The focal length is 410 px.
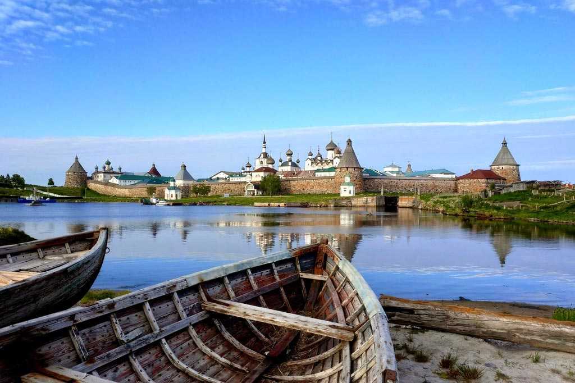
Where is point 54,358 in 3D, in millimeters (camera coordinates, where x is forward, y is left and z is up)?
(3979, 2248, -1613)

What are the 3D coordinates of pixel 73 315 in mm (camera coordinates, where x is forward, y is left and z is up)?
(4203, 2180, -1269)

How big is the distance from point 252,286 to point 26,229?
34.1m

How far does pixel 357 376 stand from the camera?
422 cm

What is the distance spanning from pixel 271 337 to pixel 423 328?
2.99 meters

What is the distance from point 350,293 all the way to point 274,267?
5.96ft

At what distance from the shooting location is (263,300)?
698 centimetres

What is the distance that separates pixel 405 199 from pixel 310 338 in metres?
70.3

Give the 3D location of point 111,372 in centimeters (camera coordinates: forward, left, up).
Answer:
(434, 185, -191)

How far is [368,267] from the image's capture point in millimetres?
16750

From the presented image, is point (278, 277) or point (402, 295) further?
point (402, 295)

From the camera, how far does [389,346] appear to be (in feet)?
13.3

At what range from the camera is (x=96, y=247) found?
9289 millimetres

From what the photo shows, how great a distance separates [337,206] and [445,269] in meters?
60.2

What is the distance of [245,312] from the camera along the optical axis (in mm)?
5578

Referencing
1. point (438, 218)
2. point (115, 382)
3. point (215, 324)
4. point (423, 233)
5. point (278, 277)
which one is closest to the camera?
point (115, 382)

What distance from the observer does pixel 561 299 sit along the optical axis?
11.2m

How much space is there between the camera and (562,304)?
10.7 metres

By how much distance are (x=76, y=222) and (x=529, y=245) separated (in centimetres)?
4051

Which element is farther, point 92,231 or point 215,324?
point 92,231

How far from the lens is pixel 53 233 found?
30.3m

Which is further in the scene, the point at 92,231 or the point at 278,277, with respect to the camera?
the point at 92,231

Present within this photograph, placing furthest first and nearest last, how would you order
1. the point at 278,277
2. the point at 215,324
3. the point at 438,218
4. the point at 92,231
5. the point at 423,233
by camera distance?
the point at 438,218, the point at 423,233, the point at 92,231, the point at 278,277, the point at 215,324
